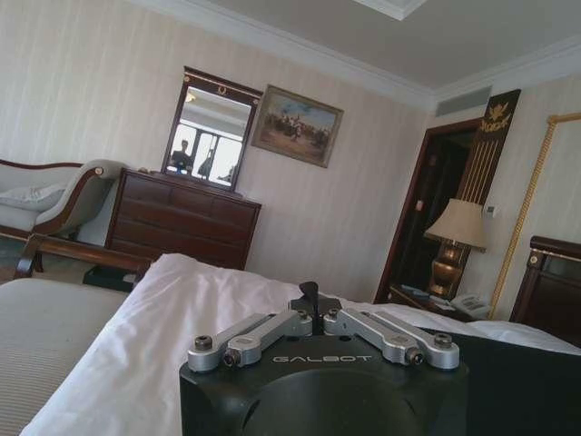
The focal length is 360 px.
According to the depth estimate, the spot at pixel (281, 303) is 1.37m from the camera.
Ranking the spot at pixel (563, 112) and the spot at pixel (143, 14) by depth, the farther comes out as the spot at pixel (143, 14).
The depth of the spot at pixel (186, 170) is 3.35m.
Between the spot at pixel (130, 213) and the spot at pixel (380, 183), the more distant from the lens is the spot at pixel (380, 183).
